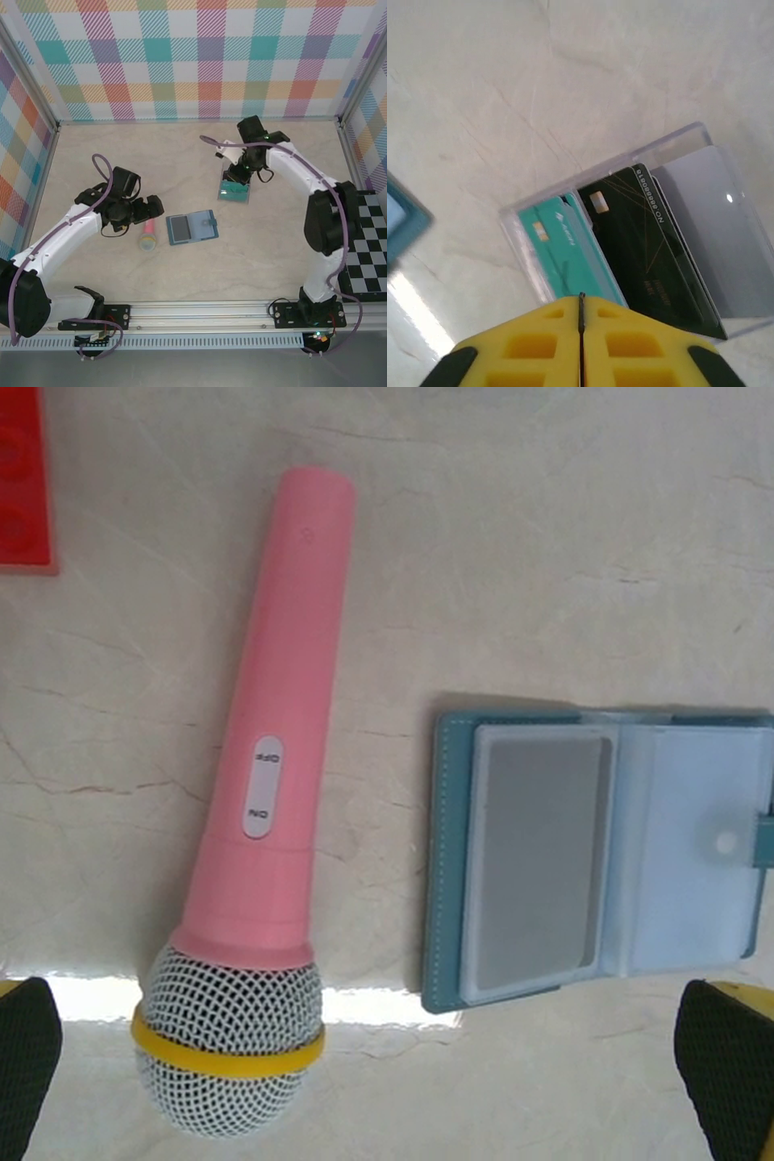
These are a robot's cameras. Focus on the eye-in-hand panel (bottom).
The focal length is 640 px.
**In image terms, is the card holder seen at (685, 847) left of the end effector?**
No.

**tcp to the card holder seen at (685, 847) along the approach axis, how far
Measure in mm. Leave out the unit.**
134

